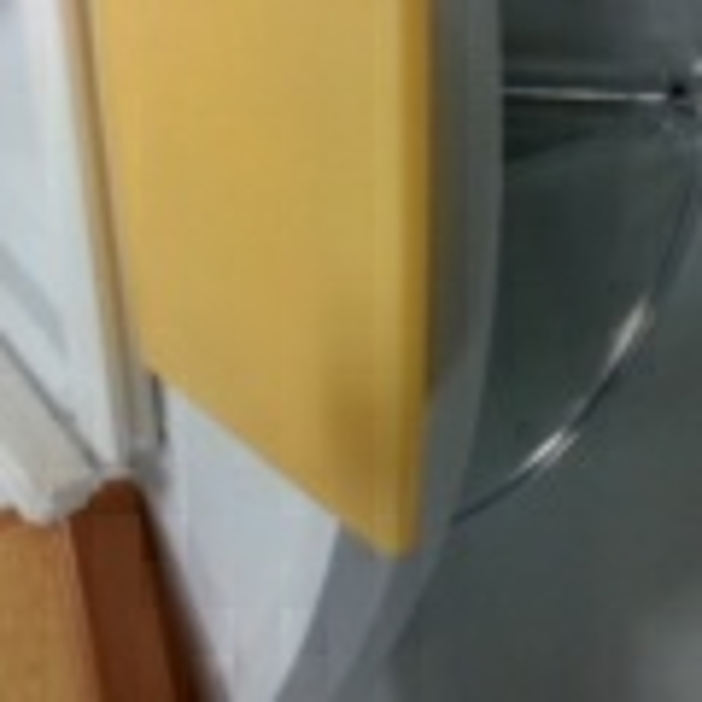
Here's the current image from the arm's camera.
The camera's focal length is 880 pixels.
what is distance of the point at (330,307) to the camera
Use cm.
Looks like 8.4 cm.

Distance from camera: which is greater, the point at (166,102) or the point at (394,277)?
The point at (166,102), I'd say.

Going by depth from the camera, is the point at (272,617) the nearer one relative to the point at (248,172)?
no

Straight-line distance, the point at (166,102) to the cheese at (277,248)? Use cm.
Approximately 2.7 cm.

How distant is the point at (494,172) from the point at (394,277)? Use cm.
I'd say 2.5 cm.

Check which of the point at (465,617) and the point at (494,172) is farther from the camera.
The point at (465,617) is more distant.

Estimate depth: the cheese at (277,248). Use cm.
About 9.0 cm.

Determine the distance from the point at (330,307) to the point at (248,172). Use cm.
Best guess: 1.8 cm.

